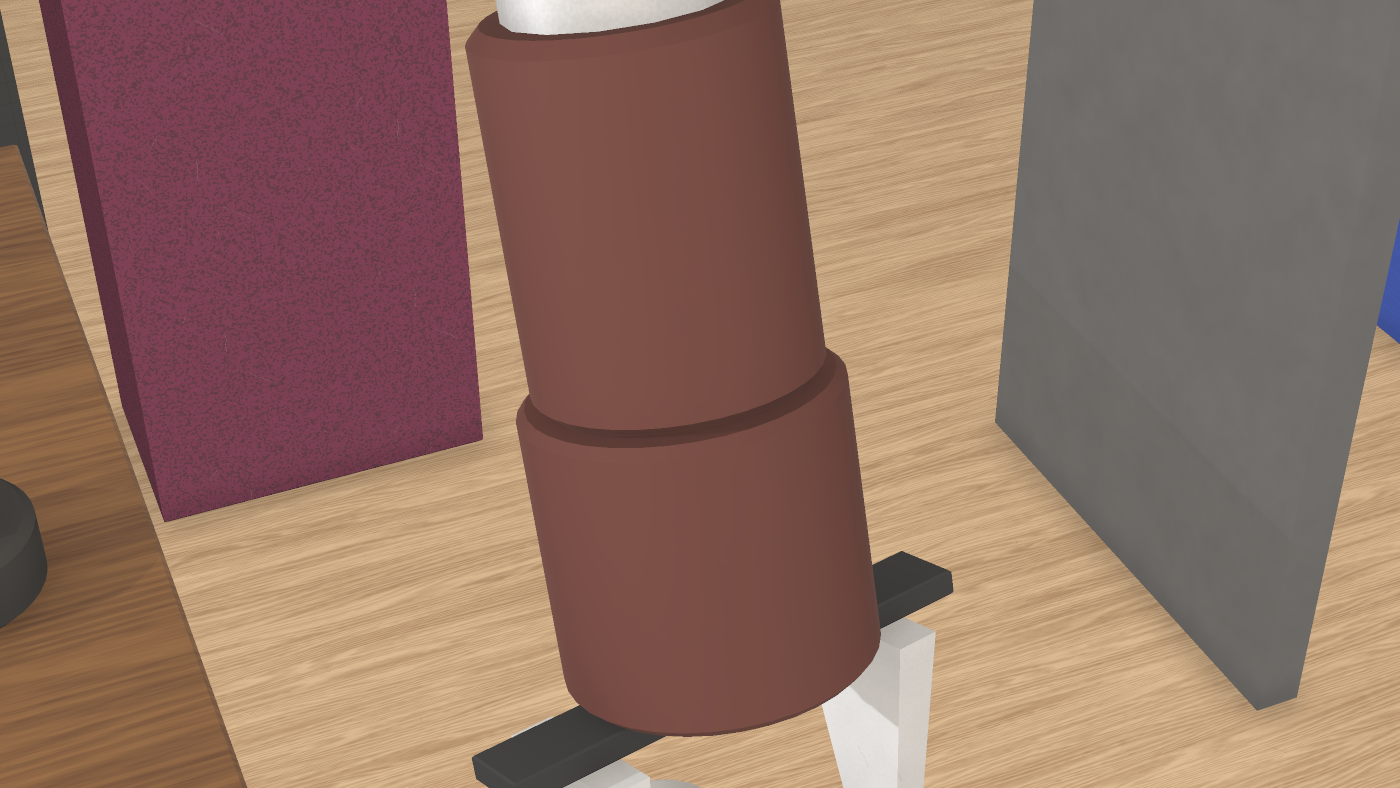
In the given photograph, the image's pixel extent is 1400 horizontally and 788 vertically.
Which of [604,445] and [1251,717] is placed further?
[1251,717]

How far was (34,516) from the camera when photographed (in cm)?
88.0

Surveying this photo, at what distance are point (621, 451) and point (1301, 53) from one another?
137.2cm

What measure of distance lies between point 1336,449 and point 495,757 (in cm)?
147.9

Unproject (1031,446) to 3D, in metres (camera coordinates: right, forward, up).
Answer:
(0.345, 2.248, -0.055)

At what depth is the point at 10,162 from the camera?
1175 millimetres

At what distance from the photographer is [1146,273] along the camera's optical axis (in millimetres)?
1954

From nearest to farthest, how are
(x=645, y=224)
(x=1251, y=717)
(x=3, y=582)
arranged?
(x=645, y=224) → (x=3, y=582) → (x=1251, y=717)

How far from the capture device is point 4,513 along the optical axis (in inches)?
34.49

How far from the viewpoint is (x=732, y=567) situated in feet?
1.359

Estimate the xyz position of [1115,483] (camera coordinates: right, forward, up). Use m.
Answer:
(0.404, 2.101, -0.087)

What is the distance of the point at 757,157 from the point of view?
1.305 ft

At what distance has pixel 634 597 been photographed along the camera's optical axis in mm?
419

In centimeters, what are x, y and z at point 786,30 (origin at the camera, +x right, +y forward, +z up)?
(12.3, 307.0, 51.6)

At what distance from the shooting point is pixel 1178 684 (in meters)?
1.994

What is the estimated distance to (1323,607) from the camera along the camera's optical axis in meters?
2.078

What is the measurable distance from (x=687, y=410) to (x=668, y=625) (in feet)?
0.144

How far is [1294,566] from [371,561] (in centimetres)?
88.3

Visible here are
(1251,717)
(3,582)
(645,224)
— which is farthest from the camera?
(1251,717)

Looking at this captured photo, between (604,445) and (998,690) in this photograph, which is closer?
(604,445)

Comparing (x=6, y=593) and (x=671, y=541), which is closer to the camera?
(x=671, y=541)

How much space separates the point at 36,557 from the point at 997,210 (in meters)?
1.925

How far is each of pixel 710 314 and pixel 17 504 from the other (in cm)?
55.9
